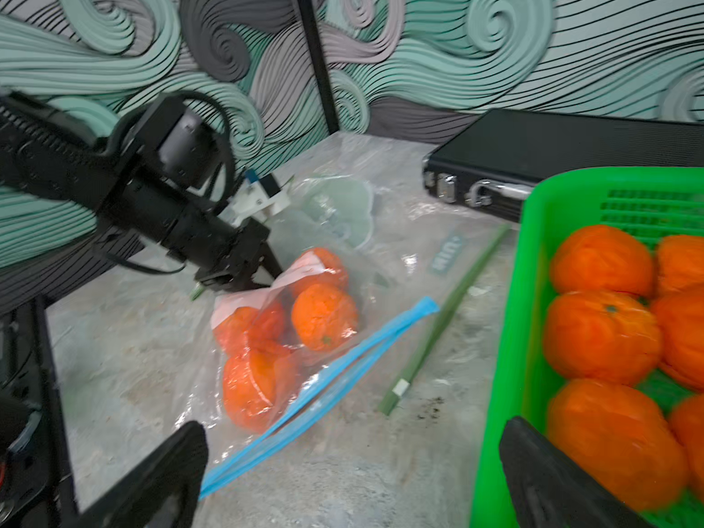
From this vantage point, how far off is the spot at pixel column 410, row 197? It's about 50.7 centimeters away.
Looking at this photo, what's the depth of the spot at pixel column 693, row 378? Around 20.8 centimeters.
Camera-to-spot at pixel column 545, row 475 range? It's about 7.5 centimeters away.
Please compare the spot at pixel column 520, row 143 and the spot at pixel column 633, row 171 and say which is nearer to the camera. The spot at pixel column 633, row 171 is nearer the lens.
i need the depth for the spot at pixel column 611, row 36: I'd estimate 41.7 centimeters.
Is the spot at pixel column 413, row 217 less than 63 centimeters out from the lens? Yes.
